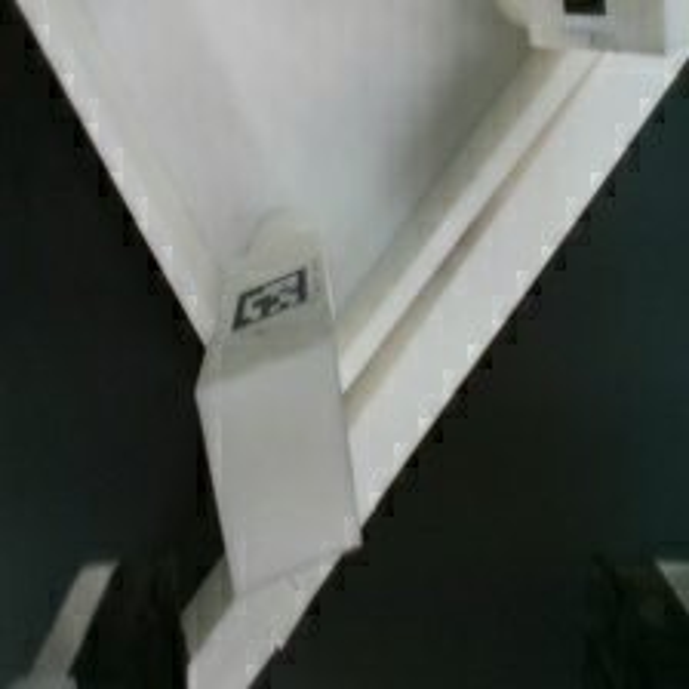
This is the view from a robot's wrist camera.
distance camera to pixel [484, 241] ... 17.1 cm
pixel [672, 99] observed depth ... 19.6 cm
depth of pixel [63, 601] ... 21.5 cm
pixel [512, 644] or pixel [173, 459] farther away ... pixel [512, 644]
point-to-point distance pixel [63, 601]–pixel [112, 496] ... 3.8 cm
